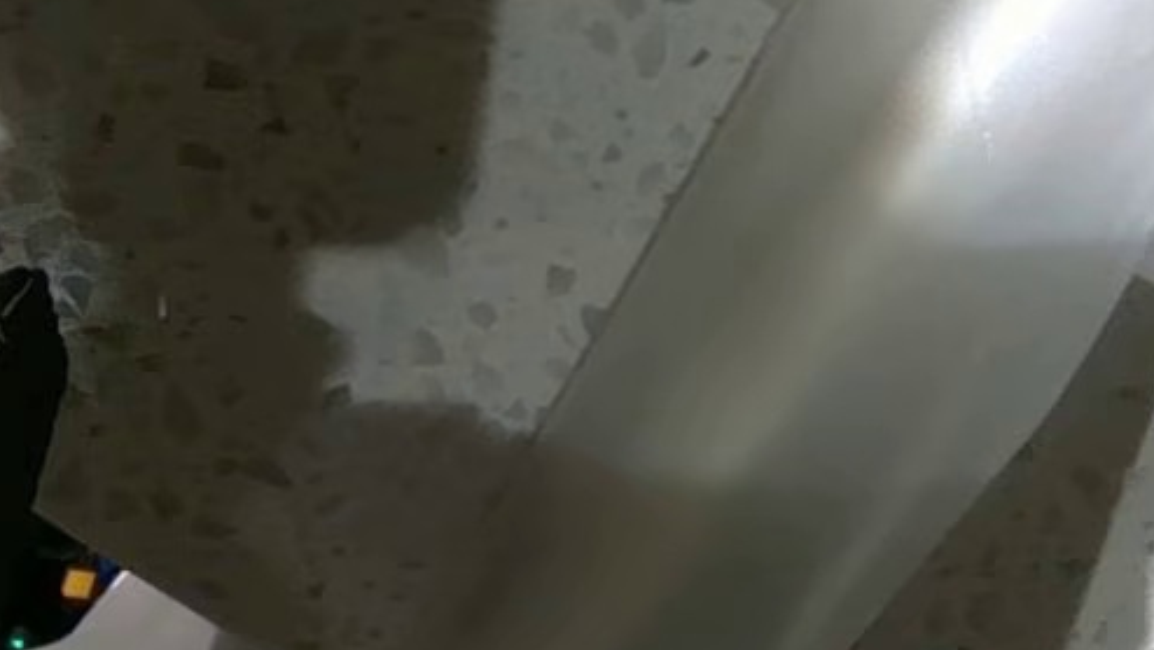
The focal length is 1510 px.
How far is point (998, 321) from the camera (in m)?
0.123
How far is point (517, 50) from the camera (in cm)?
12.6
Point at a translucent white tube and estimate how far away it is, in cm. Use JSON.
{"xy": [956, 155], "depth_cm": 11.7}
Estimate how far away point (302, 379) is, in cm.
14.2
